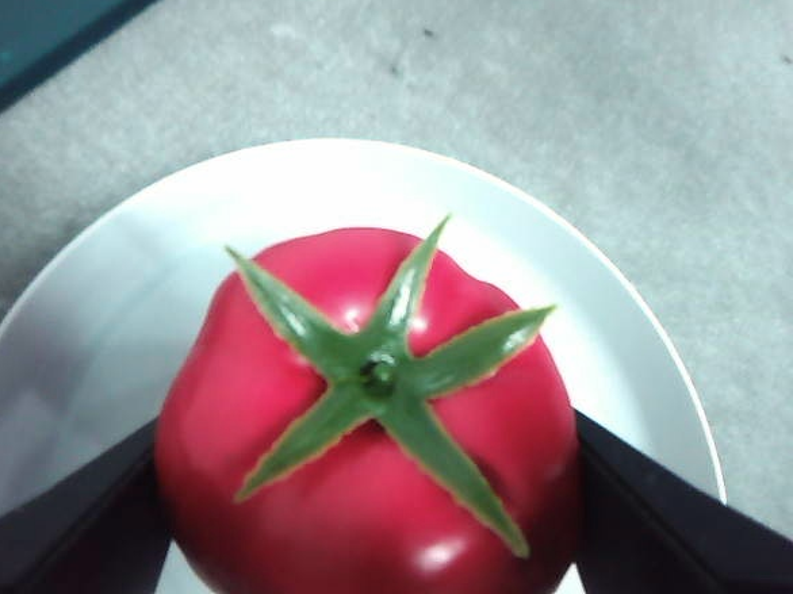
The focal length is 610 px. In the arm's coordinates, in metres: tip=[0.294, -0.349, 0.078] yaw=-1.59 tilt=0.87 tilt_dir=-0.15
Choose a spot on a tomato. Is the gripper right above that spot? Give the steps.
Tomato: at (357, 520)
Going straight down, the gripper lands at: (375, 417)
Error right in the picture ~ -0.006 m
Error up in the picture ~ -0.022 m
Picture right, in the arm's axes = (cos(yaw), sin(yaw)) = (cos(-1.59), sin(-1.59)) = (-0.019, -1.000)
Picture up, in the arm's axes = (-sin(yaw), cos(yaw)) = (1.000, -0.019)
Move = error right * picture right + error up * picture up = -0.006 * (-0.019, -1.000) + (-0.022) * (1.000, -0.019) = (-0.022, 0.006) m
New position = tip + move = (0.294, -0.349) + (-0.022, 0.006) = (0.272, -0.343) m
Length of the move = sqrt((-0.022)**2 + 0.006**2) = 0.023 m
Lined up (within 0.02 m)? 0.023 >= 0.02, so no
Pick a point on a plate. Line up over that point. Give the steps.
Plate: at (79, 364)
Going straight down, the gripper lands at: (375, 417)
Error right in the picture ~ -0.068 m
Error up in the picture ~ 0.020 m
Picture right, in the arm's axes = (cos(yaw), sin(yaw)) = (cos(-1.59), sin(-1.59)) = (-0.019, -1.000)
Picture up, in the arm's axes = (-sin(yaw), cos(yaw)) = (1.000, -0.019)
Move = error right * picture right + error up * picture up = -0.068 * (-0.019, -1.000) + 0.020 * (1.000, -0.019) = (0.021, 0.068) m
New position = tip + move = (0.294, -0.349) + (0.021, 0.068) = (0.315, -0.281) m
Length of the move = sqrt(0.021**2 + 0.068**2) = 0.071 m
Already lined up (within 0.02 m)? 0.071 >= 0.02, so no
